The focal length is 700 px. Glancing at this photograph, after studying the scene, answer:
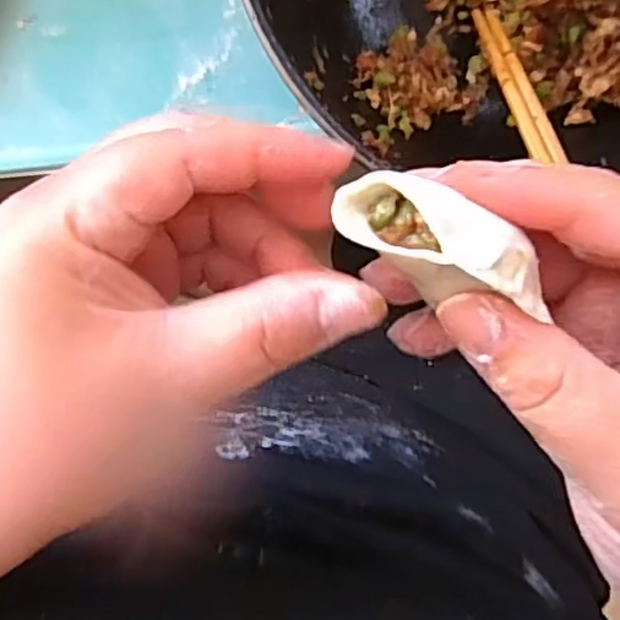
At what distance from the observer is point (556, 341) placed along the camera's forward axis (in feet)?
0.531

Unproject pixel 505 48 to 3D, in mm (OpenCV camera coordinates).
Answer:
(100, -139, 372)

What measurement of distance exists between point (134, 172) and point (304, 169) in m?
0.039

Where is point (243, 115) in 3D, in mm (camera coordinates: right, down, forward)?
(-38, -109, 378)

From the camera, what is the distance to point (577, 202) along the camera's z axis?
0.154m

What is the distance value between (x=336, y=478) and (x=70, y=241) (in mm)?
201

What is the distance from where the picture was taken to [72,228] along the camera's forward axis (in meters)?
0.140

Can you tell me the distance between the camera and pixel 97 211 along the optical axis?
14.1 centimetres

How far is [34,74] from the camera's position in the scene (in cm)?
34.5

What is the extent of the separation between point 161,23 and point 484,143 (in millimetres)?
186

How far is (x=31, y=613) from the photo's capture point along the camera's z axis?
18.3 centimetres

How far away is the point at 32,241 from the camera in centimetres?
13.9

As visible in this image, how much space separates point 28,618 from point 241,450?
0.137 m

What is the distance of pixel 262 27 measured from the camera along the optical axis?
0.284m

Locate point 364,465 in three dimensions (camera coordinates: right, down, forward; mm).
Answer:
(21, 65, 331)

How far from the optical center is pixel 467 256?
15.1cm
